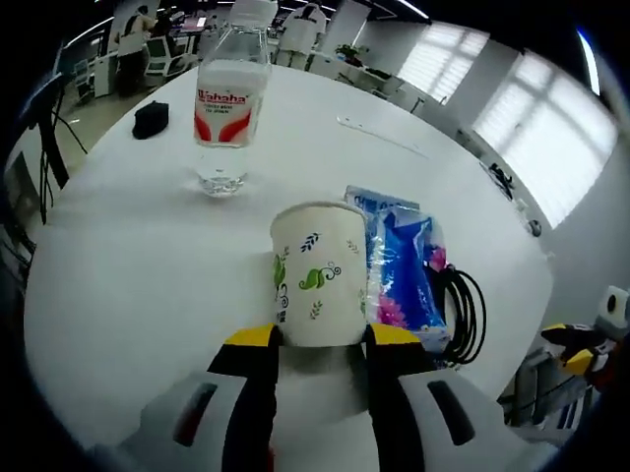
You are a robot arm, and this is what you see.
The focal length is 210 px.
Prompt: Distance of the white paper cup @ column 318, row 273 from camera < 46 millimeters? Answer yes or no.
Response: no

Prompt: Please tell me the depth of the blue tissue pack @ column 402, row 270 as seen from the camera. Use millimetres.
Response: 179

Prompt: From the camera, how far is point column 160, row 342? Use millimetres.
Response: 97

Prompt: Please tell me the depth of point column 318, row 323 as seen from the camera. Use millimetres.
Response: 96

